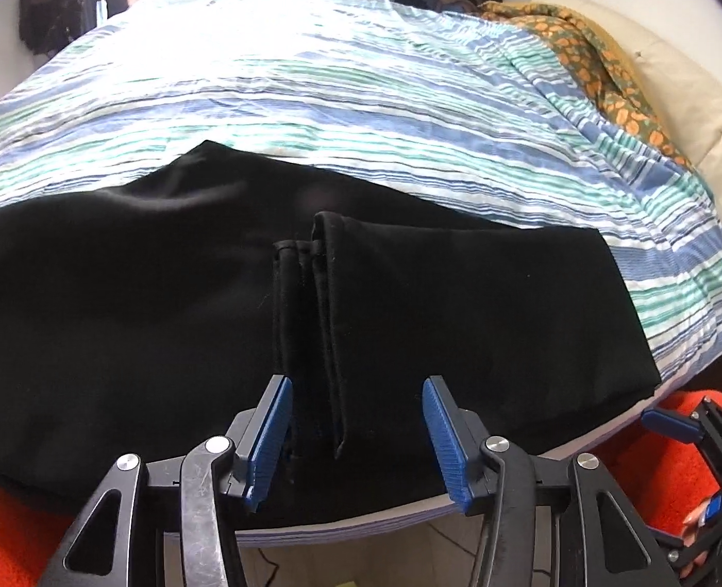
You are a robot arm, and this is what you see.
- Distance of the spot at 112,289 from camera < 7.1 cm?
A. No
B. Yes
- A. No
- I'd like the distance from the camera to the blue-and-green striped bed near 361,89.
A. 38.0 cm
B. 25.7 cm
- A. 38.0 cm
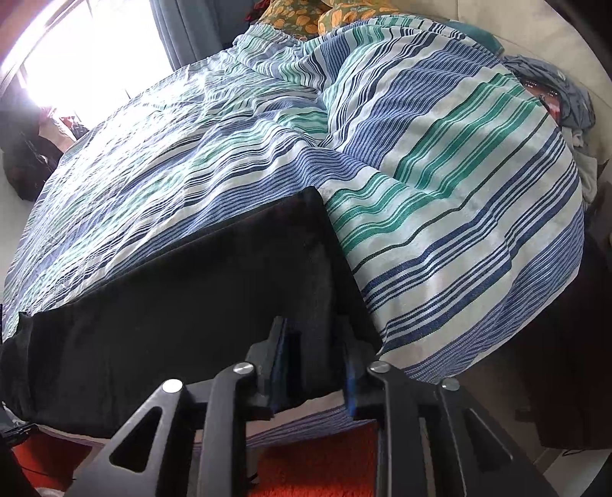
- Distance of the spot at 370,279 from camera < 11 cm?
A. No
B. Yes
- A. No
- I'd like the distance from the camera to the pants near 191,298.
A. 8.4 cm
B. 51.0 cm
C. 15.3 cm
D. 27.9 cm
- C. 15.3 cm
